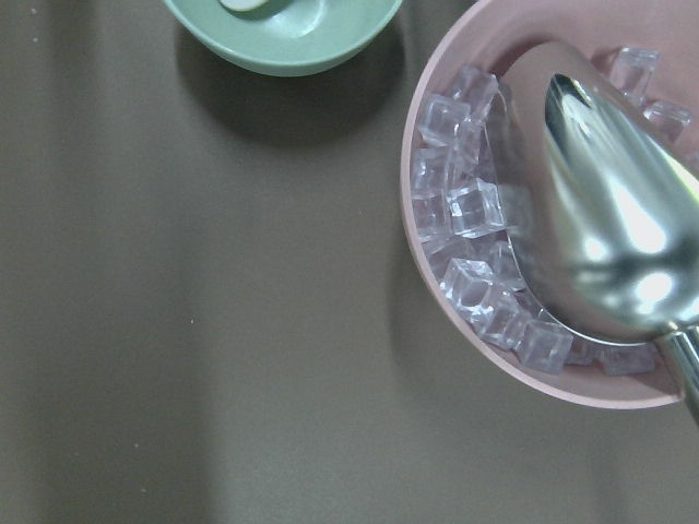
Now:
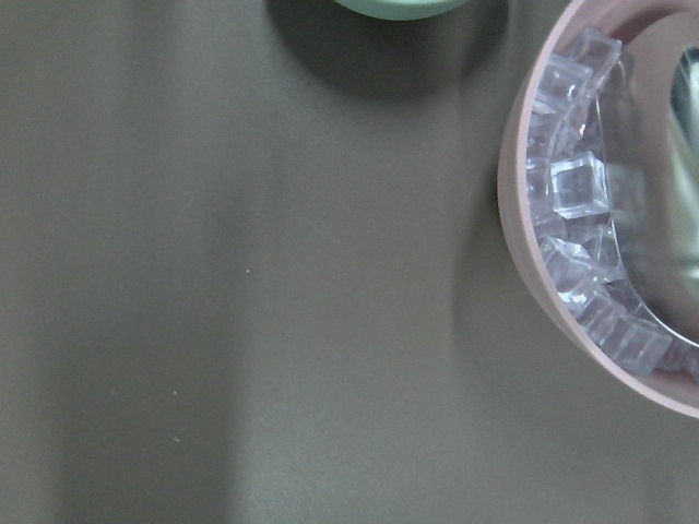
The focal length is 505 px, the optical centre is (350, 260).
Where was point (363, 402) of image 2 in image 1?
[316, 429]
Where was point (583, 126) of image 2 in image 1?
[478, 150]
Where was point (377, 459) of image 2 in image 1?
[336, 481]
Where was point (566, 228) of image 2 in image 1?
[471, 248]
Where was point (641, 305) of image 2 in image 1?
[542, 310]
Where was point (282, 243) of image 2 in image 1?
[221, 291]
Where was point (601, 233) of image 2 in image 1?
[500, 248]
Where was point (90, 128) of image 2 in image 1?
[28, 206]
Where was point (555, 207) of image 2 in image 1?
[457, 230]
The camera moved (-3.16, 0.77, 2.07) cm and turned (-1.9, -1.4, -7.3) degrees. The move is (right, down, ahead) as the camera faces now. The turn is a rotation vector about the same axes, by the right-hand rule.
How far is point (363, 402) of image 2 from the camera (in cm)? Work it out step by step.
In image 1: (316, 429)
Lens distortion: small
Corrected for the turn = (316, 429) rotated by (1.9, 1.4, 7.3) degrees = (309, 406)
Disparity in x = 309 - 363 = -54 px
Pixels from centre = 309 - 350 = -41 px
Depth = (focal length * move right - pixels from centre * move ahead) / disparity = (505 * (-3.16) - (-41) * 2.07) / (-54) = (-1595.8 - (-84.87)) / (-54) = -1510.93 / (-54) = 28.0 cm
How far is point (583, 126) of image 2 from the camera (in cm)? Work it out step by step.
In image 1: (478, 150)
Lens distortion: small
Corrected for the turn = (478, 150) rotated by (1.9, 1.4, 7.3) degrees = (506, 150)
Disparity in x = 506 - 583 = -77 px
Pixels from centre = 506 - 350 = 156 px
Depth = (focal length * move right - pixels from centre * move ahead) / disparity = (505 * (-3.16) - 156 * 2.07) / (-77) = (-1595.8 - 322.92) / (-77) = -1918.72 / (-77) = 24.9 cm
